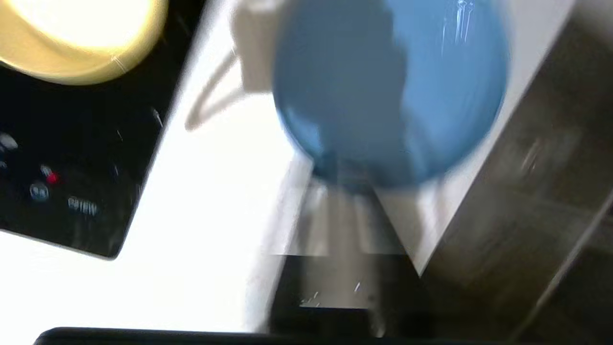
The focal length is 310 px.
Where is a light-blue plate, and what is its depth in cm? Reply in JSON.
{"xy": [392, 65], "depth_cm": 26.2}
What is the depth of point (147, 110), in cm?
23.6
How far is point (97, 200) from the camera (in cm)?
24.9
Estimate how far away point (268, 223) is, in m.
0.283
